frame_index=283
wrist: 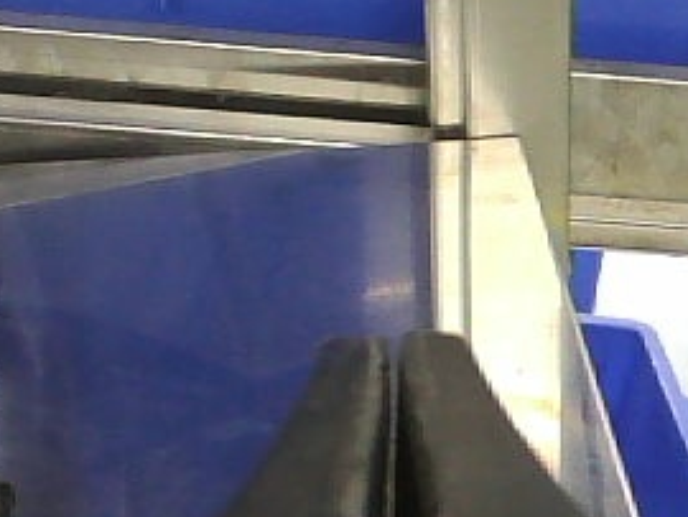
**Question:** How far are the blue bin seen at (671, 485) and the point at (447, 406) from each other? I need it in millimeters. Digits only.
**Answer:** 1009

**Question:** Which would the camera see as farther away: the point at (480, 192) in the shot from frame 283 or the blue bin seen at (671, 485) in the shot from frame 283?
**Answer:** blue bin seen at (671, 485) in the shot from frame 283

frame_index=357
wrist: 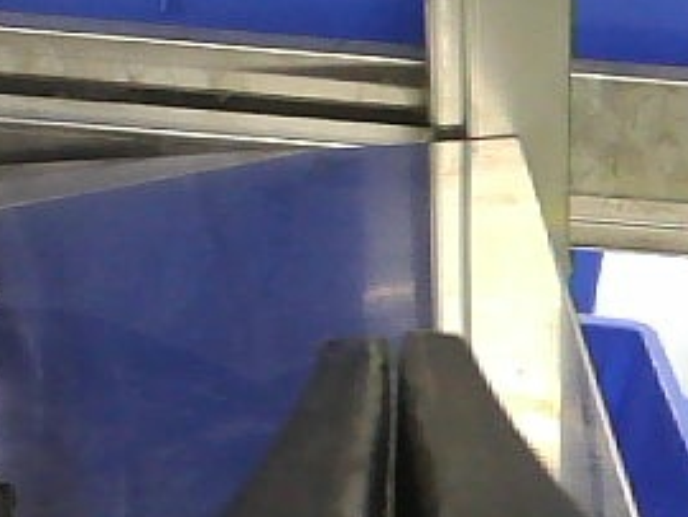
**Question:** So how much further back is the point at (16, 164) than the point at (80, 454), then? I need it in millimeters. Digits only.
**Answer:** 194

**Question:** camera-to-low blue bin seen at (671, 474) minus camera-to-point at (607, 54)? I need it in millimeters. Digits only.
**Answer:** 405

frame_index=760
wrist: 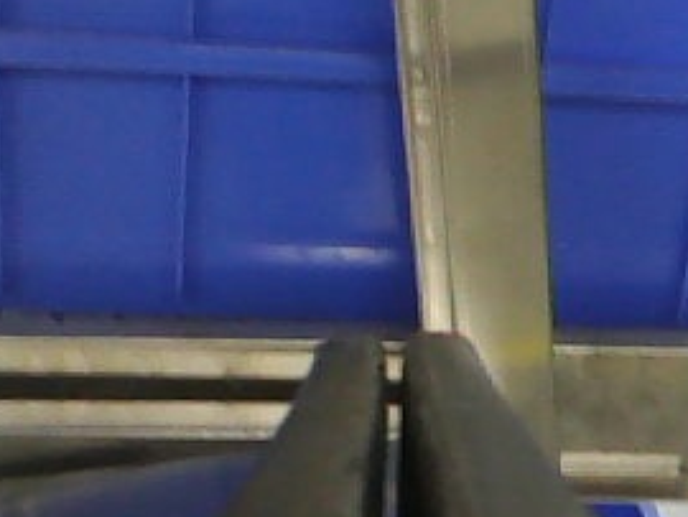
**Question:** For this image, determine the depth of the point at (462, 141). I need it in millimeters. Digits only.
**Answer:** 590

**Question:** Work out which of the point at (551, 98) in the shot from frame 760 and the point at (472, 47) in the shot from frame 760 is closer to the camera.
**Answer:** point at (472, 47) in the shot from frame 760

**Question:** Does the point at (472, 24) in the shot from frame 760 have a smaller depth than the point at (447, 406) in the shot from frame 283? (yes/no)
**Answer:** No

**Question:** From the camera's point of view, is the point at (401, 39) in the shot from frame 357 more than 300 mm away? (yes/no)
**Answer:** Yes

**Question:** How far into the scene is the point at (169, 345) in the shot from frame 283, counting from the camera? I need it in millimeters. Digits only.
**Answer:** 448

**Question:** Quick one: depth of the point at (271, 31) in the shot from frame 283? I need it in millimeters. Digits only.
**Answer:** 658

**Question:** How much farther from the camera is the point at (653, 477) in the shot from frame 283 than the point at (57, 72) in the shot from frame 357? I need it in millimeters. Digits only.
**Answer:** 479

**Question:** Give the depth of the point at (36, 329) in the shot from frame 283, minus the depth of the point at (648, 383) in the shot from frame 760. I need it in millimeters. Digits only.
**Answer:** -248

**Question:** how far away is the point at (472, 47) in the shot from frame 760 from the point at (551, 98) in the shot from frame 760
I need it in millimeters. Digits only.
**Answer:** 123

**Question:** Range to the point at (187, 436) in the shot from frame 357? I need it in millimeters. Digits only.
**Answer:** 404

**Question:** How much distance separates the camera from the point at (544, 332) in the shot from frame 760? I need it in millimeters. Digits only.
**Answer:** 633

